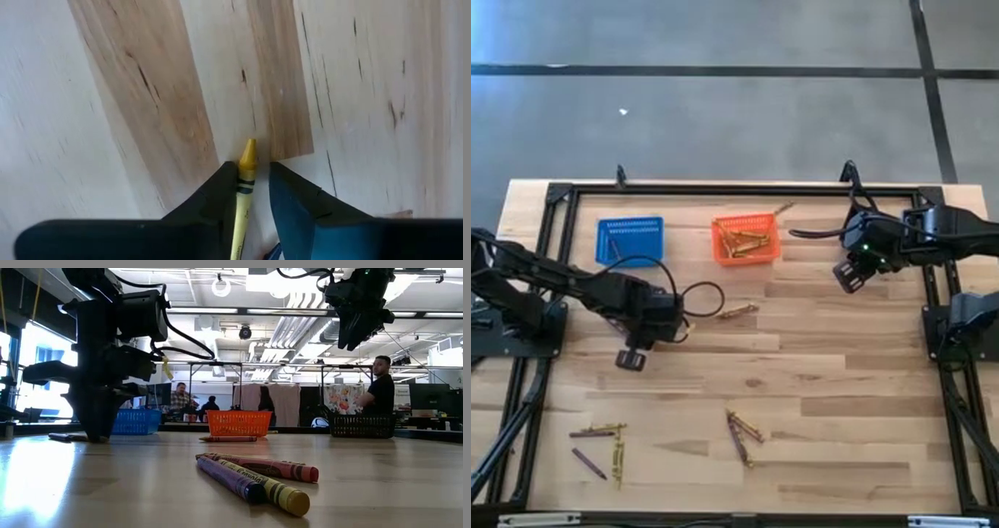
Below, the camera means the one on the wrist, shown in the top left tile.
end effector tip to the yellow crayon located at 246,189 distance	0.4 inches
